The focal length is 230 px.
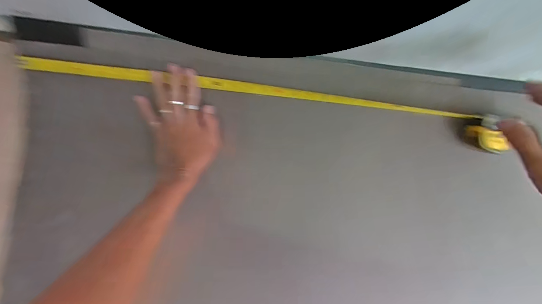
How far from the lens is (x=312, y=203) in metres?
0.577

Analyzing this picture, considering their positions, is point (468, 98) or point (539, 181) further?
point (468, 98)

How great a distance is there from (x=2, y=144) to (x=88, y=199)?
0.167 meters

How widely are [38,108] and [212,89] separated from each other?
0.296 meters

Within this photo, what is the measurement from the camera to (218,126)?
1.284 feet

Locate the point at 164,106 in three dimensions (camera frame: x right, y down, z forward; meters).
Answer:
(-0.167, -0.071, 0.363)

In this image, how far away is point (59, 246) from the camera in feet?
1.189

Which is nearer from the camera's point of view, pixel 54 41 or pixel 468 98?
pixel 54 41

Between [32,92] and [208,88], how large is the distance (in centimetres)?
29.5

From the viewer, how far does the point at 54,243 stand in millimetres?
360

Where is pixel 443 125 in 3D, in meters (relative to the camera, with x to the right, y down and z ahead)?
(0.334, -0.051, 0.445)

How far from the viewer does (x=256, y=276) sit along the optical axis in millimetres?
530

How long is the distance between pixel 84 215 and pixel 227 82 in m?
0.328

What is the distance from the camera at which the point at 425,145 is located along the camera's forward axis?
1.591 feet

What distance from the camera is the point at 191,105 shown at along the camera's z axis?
37.1 cm

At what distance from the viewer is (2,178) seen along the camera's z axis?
388mm

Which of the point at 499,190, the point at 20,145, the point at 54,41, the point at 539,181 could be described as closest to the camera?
the point at 539,181

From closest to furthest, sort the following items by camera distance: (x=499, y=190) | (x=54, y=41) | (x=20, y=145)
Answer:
(x=54, y=41) → (x=20, y=145) → (x=499, y=190)

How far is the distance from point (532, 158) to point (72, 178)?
0.632m

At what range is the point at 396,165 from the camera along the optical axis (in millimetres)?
515

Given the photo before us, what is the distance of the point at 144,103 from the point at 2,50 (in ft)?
0.819

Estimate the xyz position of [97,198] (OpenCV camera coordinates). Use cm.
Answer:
(-30.4, 8.2, 40.2)
